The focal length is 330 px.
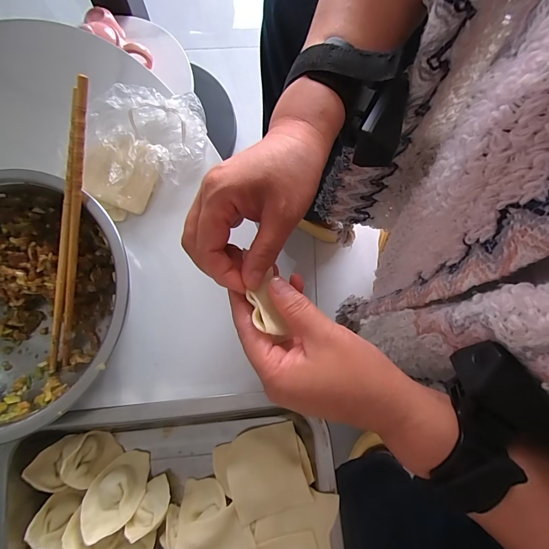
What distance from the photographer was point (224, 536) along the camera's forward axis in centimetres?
24.5

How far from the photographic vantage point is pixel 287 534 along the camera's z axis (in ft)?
0.800

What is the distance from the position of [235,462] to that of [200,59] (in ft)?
2.942

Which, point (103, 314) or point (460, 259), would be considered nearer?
point (460, 259)

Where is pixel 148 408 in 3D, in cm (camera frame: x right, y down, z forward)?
(-9.8, 10.4, 25.9)

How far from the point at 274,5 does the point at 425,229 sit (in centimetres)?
26.6

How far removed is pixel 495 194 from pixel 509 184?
0.036 feet

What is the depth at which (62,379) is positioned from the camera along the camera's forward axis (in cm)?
29.6

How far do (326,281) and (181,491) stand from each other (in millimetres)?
507

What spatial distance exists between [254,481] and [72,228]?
0.801ft

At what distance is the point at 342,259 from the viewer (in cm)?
71.9

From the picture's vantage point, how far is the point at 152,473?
0.283 meters

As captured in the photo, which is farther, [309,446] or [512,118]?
[309,446]

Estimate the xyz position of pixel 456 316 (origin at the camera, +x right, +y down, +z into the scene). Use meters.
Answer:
(0.124, 0.029, 0.226)

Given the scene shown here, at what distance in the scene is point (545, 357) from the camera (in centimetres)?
16.3

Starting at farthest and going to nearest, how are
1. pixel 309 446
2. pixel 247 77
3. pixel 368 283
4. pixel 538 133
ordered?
1. pixel 247 77
2. pixel 368 283
3. pixel 309 446
4. pixel 538 133

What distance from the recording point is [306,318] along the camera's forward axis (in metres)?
0.203

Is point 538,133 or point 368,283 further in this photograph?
point 368,283

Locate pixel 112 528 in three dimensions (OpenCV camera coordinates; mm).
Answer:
(-122, 191, 251)

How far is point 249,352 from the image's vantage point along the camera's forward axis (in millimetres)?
208

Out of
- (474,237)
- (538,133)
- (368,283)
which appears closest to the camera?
(538,133)

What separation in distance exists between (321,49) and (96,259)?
0.253 metres

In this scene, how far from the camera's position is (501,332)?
0.605 feet
